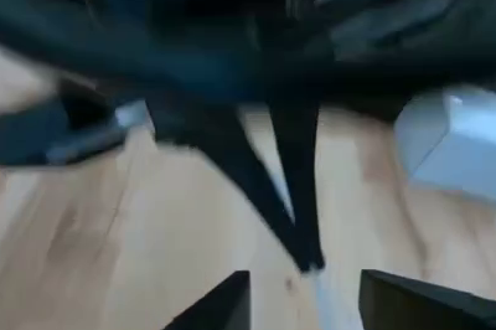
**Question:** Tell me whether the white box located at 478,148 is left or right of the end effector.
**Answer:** Right for the white box located at 478,148.

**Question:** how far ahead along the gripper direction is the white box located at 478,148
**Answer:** Around 32.9 centimetres to go.

